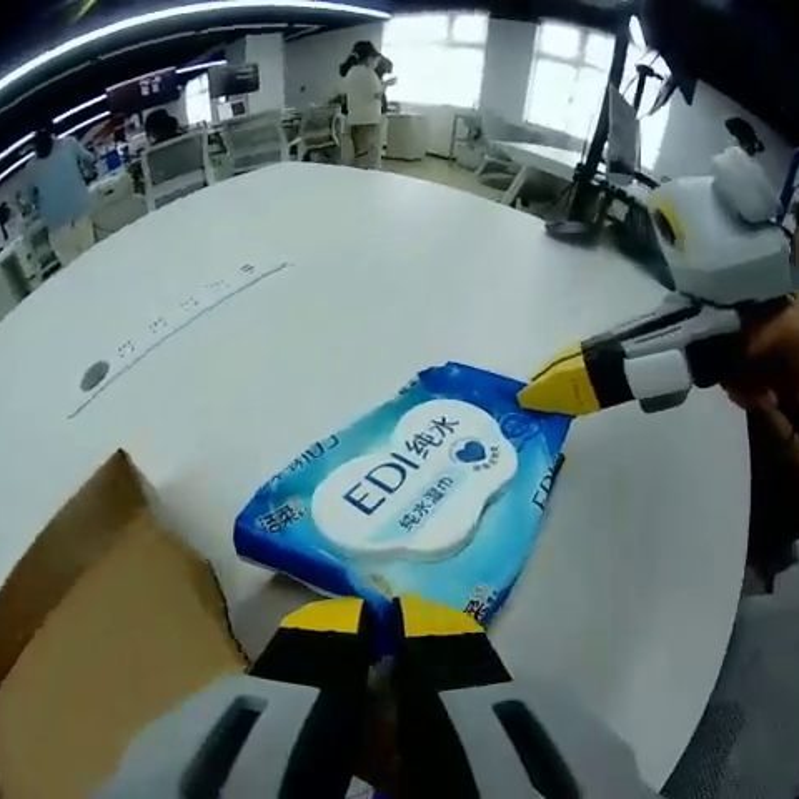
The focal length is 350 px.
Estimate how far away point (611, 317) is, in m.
0.337
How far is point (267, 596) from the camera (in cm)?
17.1
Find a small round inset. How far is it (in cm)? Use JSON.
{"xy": [99, 370], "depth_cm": 27.1}
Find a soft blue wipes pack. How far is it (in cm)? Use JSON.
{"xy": [421, 500], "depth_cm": 14.9}
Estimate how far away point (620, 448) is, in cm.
23.0
